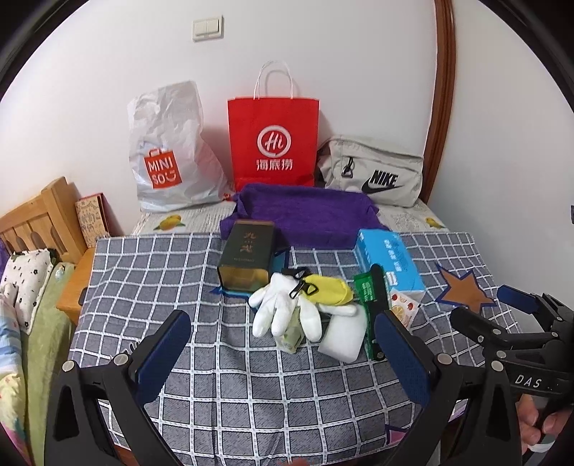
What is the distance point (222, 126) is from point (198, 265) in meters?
0.447

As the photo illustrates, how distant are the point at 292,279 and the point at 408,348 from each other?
24.1cm

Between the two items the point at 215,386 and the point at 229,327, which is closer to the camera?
the point at 215,386

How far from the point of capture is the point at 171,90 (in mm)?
326

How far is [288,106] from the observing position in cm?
46.1

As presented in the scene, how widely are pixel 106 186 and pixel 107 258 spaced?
0.444 metres

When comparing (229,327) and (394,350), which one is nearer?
(394,350)

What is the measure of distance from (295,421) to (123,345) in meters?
0.270

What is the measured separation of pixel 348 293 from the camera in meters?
0.257

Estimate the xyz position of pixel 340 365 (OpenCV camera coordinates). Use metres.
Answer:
(0.079, 0.159, 0.264)

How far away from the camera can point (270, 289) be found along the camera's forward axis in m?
0.302

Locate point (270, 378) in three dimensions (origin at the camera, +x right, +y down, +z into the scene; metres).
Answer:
(-0.016, 0.167, 0.250)

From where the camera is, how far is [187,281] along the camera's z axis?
1.190 ft

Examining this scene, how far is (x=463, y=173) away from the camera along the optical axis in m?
0.549

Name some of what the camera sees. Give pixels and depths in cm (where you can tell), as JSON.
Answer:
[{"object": "dark tea box", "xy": [248, 260], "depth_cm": 32.8}, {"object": "purple towel", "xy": [305, 212], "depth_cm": 54.6}, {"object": "grey checked cloth", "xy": [179, 280], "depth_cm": 36.7}, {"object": "white glove", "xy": [283, 308], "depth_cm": 25.4}, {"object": "bed", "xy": [22, 294]}, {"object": "Miniso bag", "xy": [172, 151], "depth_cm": 41.4}]

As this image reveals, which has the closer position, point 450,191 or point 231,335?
point 231,335

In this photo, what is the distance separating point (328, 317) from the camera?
313 mm

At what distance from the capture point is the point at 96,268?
36.8 cm
